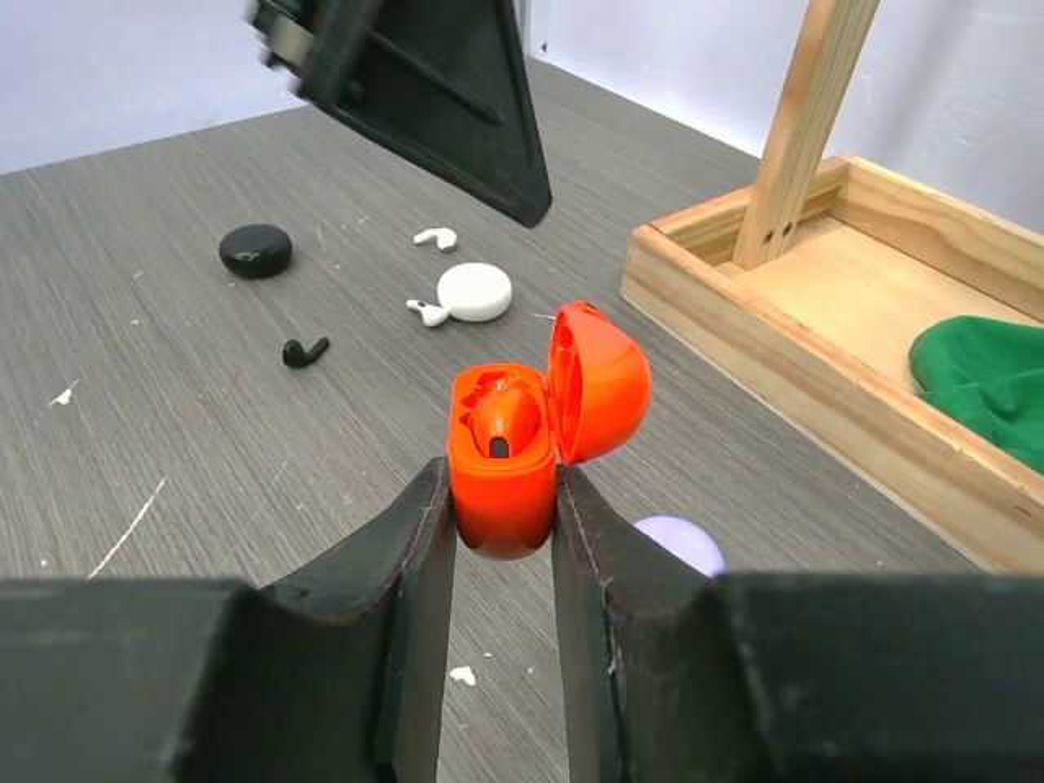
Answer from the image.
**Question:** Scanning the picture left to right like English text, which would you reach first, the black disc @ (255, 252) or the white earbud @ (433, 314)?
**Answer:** The black disc

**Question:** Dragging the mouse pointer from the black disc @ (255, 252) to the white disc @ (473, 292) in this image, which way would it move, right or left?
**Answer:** Right

